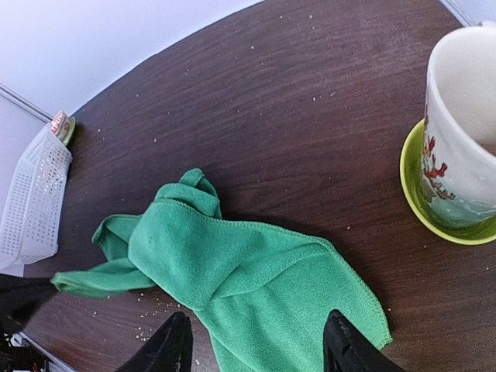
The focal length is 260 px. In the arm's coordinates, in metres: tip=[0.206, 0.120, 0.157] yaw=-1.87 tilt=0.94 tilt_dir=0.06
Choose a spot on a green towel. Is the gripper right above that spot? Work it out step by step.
Green towel: at (262, 284)
Where the gripper would land: (328, 308)
Error right in the image ≈ -0.056 m
Error up in the image ≈ 0.026 m
Image right, in the arm's axes = (cos(yaw), sin(yaw)) = (cos(-1.87), sin(-1.87)) = (-0.295, -0.956)
Image up, in the arm's axes = (-sin(yaw), cos(yaw)) = (0.956, -0.295)
Move = error right * image right + error up * image up = -0.056 * (-0.295, -0.956) + 0.026 * (0.956, -0.295) = (0.041, 0.046) m
New position = tip + move = (0.206, 0.120) + (0.041, 0.046) = (0.247, 0.166) m
Length of the move = sqrt(0.041^2 + 0.046^2) = 0.062 m
Lined up (within 0.02 m)? 0.062 >= 0.02, so no
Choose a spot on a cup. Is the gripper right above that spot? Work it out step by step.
Cup: at (459, 149)
Where the gripper would land: (328, 308)
Error right in the image ≈ 0.095 m
Error up in the image ≈ 0.061 m
Image right, in the arm's axes = (cos(yaw), sin(yaw)) = (cos(-1.87), sin(-1.87)) = (-0.295, -0.956)
Image up, in the arm's axes = (-sin(yaw), cos(yaw)) = (0.956, -0.295)
Move = error right * image right + error up * image up = 0.095 * (-0.295, -0.956) + 0.061 * (0.956, -0.295) = (0.030, -0.109) m
New position = tip + move = (0.206, 0.120) + (0.030, -0.109) = (0.236, 0.011) m
Length of the move = sqrt(0.030^2 + (-0.109)^2) = 0.113 m
Lined up (within 0.02 m)? 0.113 >= 0.02, so no
